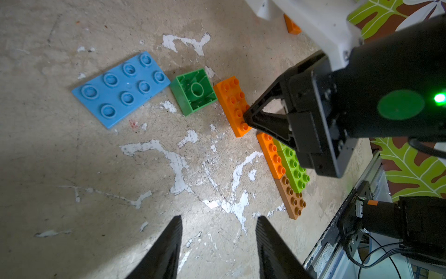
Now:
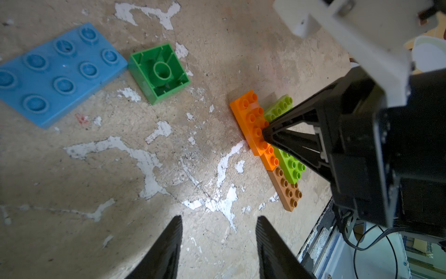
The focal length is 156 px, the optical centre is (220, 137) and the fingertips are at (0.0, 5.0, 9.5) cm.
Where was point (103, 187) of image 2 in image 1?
[144, 180]
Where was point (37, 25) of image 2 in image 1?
[110, 52]
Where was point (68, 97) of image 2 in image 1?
[128, 106]
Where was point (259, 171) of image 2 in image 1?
[268, 181]
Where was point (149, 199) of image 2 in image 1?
[177, 194]
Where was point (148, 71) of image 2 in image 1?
[185, 88]
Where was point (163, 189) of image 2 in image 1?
[188, 187]
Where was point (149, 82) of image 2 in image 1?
[187, 98]
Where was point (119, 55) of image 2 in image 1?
[165, 75]
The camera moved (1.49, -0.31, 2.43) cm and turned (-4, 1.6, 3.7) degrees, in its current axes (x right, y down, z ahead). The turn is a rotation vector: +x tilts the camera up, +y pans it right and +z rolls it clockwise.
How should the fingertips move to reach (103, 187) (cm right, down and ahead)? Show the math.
Match in image 1: (144, 180)
Lens distortion: small
Without the rotation = (144, 180) rotated by (4, -1.6, -3.7) degrees = (143, 174)
Shift in x = 143 - 103 = 40 px
Pixels from centre = 143 - 220 = -77 px
Depth = (focal length * move right - pixels from centre * move ahead) / shift = (156 * 1.49 - (-77) * 2.43) / 40 = (232.44 - (-187.11)) / 40 = 419.55 / 40 = 10.5 cm
Right of the camera ≈ -7.9 cm
Down from the camera ≈ 3.2 cm
From the fingertips = (right, down, depth) - fingertips = (-7.9, 3.2, 10.5) - (0.0, 5.0, 9.5) = (-7.9, -1.8, 1.0) cm
Between the fingers? no
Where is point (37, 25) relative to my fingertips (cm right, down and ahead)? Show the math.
Match in image 1: (110, 52)
Lens distortion: small
Without the rotation = (110, 52) rotated by (4, -1.6, -3.7) degrees = (93, 43)
Shift in x = 93 - 37 = 56 px
Pixels from centre = 93 - 220 = -127 px
Depth = (focal length * move right - pixels from centre * move ahead) / shift = (156 * 1.49 - (-127) * 2.43) / 56 = (232.44 - (-308.61)) / 56 = 541.05 / 56 = 9.7 cm
Right of the camera ≈ -11.4 cm
Down from the camera ≈ -6.5 cm
From the fingertips = (right, down, depth) - fingertips = (-11.4, -6.5, 9.7) - (0.0, 5.0, 9.5) = (-11.4, -11.5, 0.2) cm
Between the fingers? no
